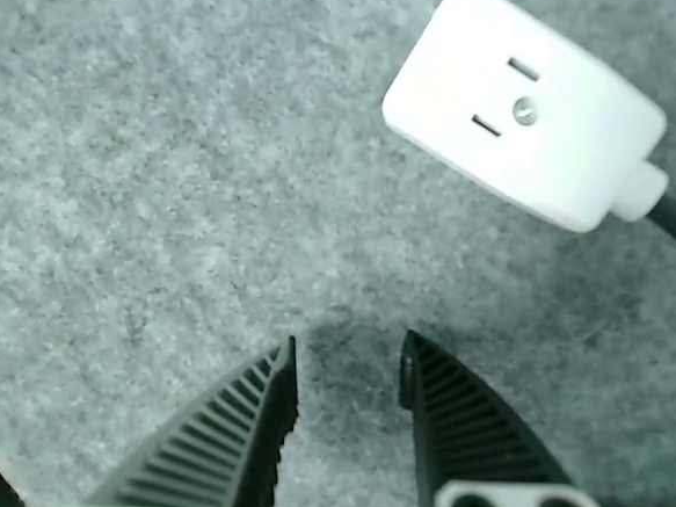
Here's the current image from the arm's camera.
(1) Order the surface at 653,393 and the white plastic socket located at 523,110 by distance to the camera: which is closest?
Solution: the white plastic socket located at 523,110
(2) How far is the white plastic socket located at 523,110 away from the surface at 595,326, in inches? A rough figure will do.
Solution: 2 in
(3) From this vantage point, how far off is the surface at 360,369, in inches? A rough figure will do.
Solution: 5 in
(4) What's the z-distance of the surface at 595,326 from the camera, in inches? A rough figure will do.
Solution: 5 in
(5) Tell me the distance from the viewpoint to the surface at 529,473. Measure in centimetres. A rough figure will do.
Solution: 8 cm
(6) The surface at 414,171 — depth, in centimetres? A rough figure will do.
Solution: 12 cm
